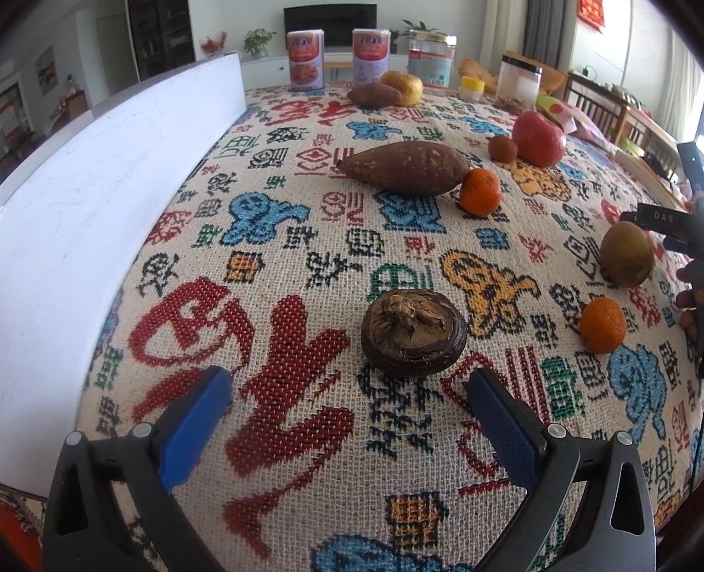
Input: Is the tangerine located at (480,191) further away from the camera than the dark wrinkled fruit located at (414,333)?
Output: Yes.
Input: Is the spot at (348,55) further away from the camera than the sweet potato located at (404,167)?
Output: Yes.
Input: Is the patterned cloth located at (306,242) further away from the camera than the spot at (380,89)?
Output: No.
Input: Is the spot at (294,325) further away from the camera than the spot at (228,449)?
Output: Yes.
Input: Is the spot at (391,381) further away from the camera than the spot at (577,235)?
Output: No.
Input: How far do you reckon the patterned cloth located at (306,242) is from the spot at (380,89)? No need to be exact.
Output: 275 mm.
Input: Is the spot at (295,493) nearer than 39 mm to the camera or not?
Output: No.
